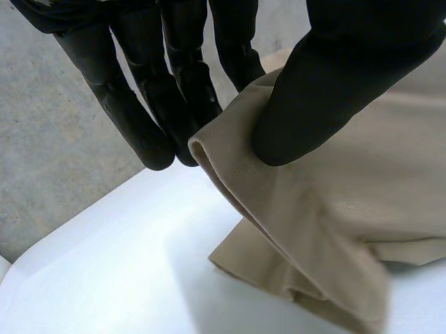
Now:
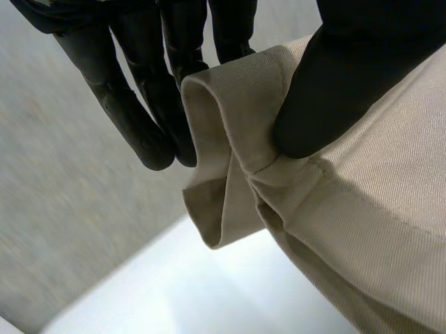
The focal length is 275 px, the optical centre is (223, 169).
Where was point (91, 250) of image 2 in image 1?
[73, 172]
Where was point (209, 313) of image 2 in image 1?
[191, 228]
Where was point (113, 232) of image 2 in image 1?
[98, 153]
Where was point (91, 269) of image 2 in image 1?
[73, 193]
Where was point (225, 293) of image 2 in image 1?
[213, 208]
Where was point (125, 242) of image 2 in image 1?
[112, 167]
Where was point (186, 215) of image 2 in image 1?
hidden
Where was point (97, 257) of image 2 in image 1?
[80, 180]
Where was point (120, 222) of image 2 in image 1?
[105, 142]
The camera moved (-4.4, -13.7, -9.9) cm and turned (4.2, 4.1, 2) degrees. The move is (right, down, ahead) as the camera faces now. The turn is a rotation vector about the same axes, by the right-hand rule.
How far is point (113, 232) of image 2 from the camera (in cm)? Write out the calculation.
Same point in image 1: (98, 153)
Lens distortion: small
Corrected for the turn = (98, 153) rotated by (-4.2, -4.1, -2) degrees = (73, 178)
Shift in y = 178 − 232 = -54 px
Pixels from centre = 178 − 169 = 9 px
Depth = (focal length × move down − pixels from centre × move ahead) / shift = (275 × (-13.7) − 9 × (-9.9)) / (-54) = (-3767.5 − (-89.1)) / (-54) = -3678.4 / (-54) = 68.1 cm
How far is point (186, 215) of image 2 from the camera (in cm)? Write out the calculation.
Same point in image 1: hidden, so can't triangulate
Depth by eye ≈ 74.8 cm
